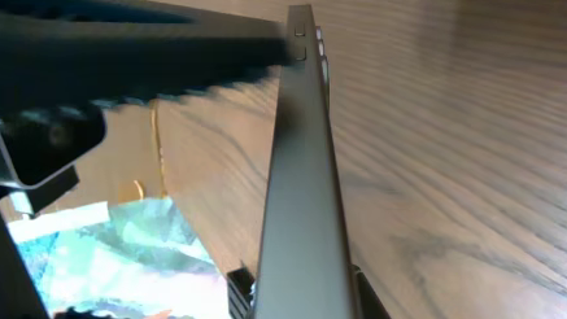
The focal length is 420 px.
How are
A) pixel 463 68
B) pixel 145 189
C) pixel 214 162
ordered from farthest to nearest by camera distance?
1. pixel 145 189
2. pixel 214 162
3. pixel 463 68

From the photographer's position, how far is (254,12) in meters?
0.35

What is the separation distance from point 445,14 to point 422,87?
0.118 feet

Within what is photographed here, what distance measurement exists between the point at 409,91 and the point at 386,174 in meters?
0.05

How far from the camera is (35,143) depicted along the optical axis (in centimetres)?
13.7

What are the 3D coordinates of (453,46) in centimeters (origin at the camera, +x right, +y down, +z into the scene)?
(7.6, -5.1, 18.4)

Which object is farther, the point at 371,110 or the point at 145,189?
the point at 145,189

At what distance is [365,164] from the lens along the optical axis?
25.7 cm

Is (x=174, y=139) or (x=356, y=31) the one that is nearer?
(x=356, y=31)

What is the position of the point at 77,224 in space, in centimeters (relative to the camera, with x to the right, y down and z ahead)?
(-36.6, 11.6, 76.4)

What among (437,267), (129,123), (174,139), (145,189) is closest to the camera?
(437,267)

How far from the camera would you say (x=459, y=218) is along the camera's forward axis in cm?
20.0

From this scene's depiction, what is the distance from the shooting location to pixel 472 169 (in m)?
0.19

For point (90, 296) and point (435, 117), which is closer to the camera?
point (435, 117)

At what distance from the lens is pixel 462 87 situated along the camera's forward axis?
18.4 centimetres

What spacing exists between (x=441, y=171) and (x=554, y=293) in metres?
0.07

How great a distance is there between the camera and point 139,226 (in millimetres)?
824

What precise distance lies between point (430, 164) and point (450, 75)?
0.05 metres

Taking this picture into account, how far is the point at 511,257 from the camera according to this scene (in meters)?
0.18

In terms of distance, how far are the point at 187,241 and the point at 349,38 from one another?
2.375 feet

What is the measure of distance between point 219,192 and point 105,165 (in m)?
0.33

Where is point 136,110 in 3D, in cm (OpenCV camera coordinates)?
(-24.9, -8.3, 72.7)

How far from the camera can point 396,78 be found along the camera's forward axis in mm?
219
